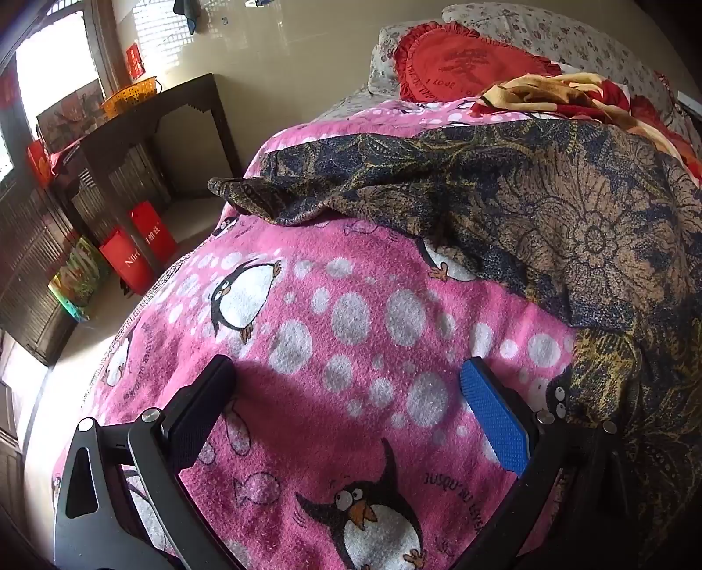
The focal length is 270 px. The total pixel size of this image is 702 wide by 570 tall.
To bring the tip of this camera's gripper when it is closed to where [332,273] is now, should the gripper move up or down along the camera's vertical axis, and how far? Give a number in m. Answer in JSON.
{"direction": "up", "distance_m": 0.041}

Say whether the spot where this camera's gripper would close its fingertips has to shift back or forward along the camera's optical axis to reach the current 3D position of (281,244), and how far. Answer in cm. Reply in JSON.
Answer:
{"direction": "forward", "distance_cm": 2.8}

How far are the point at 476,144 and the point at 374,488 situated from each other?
0.197 metres

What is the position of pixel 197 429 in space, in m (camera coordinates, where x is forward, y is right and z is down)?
(0.071, -0.050, 0.048)

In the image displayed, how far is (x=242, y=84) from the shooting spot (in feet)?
3.337

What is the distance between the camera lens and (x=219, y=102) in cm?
110.4

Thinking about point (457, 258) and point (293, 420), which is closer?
point (293, 420)

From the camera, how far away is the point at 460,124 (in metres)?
0.196

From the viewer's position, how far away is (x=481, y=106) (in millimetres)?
211

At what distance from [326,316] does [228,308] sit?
5.7cm

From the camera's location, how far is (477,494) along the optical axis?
7.1 centimetres

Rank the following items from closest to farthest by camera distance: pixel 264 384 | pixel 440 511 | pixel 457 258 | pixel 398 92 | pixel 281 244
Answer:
pixel 440 511 → pixel 264 384 → pixel 457 258 → pixel 281 244 → pixel 398 92

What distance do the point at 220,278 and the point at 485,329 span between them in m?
0.153

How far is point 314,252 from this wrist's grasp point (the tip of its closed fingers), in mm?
56

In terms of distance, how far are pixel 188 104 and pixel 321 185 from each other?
1.375 meters

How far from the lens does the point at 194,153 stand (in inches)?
54.84

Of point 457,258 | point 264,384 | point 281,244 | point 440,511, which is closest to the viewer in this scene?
point 440,511

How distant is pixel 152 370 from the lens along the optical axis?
0.121 meters

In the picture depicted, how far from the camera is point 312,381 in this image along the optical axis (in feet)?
0.334

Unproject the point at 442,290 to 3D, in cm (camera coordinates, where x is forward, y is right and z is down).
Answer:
(12.1, 4.5, 0.2)

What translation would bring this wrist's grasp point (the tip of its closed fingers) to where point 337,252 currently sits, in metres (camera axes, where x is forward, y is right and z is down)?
(0.007, -0.004, -0.052)

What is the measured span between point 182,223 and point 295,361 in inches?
66.86

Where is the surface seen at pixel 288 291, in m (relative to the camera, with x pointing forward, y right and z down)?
(0.126, -0.027, 0.002)

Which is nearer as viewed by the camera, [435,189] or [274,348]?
[274,348]

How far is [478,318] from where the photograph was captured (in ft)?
0.368

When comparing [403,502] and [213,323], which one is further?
[213,323]

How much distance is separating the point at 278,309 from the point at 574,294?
0.486 feet
